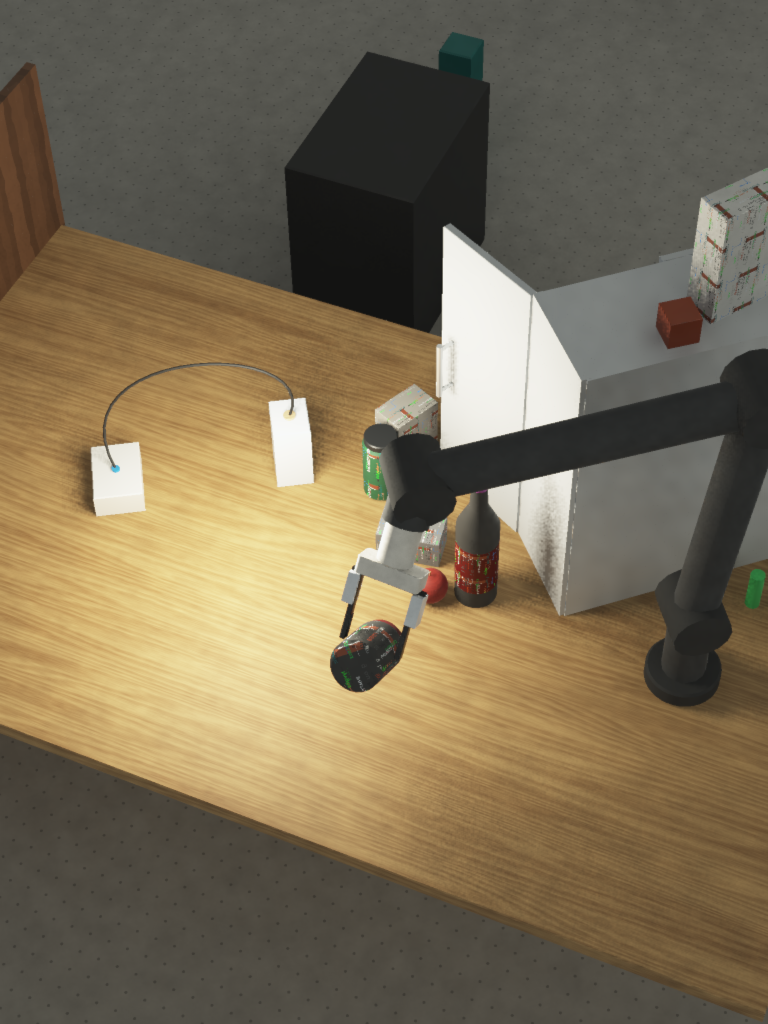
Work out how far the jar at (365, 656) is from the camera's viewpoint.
2.98 m.
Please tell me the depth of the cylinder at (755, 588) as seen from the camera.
3.35 m.
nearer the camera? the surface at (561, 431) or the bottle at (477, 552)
The surface at (561, 431).
